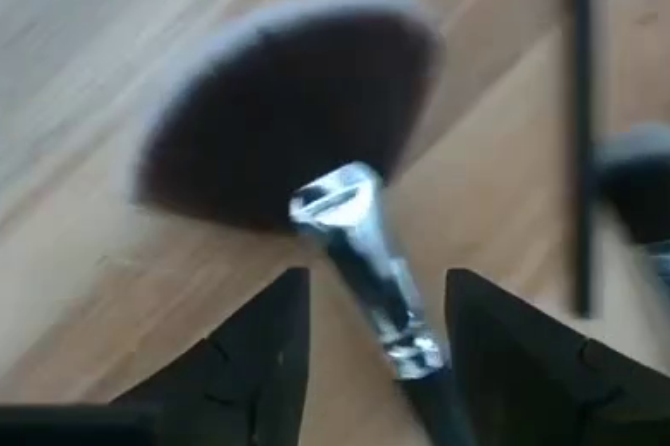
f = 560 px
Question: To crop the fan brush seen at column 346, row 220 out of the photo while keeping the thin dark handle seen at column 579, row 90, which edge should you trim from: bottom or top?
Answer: bottom

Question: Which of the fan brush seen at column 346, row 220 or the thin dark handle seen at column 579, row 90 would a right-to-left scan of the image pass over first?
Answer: the thin dark handle

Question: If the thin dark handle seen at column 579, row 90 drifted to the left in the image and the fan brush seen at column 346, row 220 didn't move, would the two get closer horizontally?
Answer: yes

